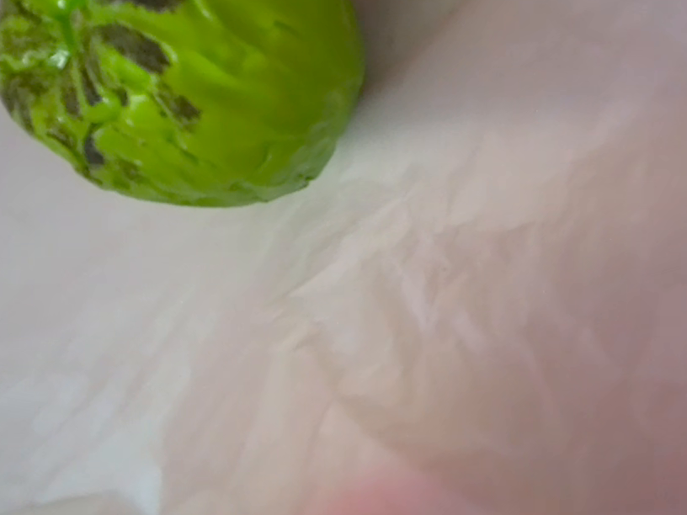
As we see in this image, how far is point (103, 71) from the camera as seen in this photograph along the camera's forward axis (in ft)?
0.375

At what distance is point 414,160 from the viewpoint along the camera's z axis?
0.459ft

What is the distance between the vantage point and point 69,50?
4.74 inches

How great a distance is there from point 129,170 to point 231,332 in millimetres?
72

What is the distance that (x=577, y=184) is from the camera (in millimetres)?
115

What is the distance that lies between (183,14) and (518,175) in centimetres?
7.0

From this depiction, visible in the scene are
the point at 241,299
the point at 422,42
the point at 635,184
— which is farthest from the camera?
the point at 241,299

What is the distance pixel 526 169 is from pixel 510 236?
0.015 m

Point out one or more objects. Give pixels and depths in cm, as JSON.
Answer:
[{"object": "lime", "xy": [176, 33], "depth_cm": 10.9}]

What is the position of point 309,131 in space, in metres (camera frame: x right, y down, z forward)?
(-0.005, -0.023, 0.121)

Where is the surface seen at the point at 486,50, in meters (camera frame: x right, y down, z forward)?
(0.033, -0.044, 0.126)

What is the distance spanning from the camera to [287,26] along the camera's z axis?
0.371 feet

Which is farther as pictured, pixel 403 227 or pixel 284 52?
pixel 403 227

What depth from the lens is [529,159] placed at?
0.121 meters

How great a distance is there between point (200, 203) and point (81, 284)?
0.111 metres

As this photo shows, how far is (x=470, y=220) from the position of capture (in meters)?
0.132

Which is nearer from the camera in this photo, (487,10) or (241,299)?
(487,10)

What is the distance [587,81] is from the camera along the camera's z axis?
0.112 meters
